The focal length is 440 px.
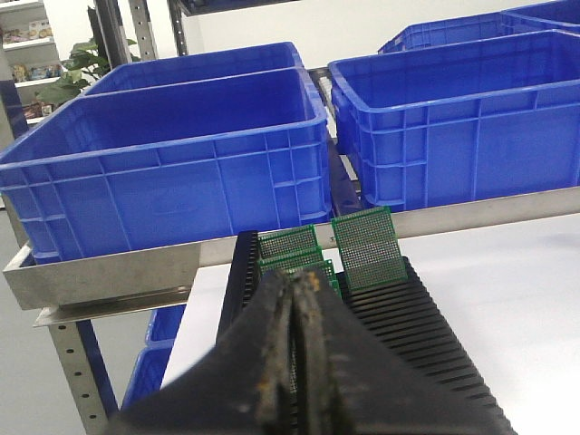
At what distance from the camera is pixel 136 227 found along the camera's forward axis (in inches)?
23.31

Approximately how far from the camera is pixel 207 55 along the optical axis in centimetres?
108.2

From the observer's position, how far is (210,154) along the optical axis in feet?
1.799

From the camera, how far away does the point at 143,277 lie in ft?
2.015

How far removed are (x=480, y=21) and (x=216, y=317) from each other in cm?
165.2

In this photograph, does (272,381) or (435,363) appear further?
(435,363)

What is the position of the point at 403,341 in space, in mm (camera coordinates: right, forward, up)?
(90, 357, -115)

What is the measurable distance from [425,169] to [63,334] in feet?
2.149

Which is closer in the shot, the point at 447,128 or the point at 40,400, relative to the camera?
the point at 447,128

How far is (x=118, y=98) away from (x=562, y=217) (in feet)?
2.423

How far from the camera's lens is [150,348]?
98.4 centimetres

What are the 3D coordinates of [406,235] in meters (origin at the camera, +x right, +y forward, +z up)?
(0.157, 0.606, -0.052)

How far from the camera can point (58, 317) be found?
2.128 ft

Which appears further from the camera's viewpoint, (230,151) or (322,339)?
(230,151)

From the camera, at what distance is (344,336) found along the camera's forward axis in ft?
0.260

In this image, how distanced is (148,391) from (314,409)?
101.1 centimetres

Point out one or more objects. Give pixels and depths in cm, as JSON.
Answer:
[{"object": "rack", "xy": [426, 317], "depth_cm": 37.9}]

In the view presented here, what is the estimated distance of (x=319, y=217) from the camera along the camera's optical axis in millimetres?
601
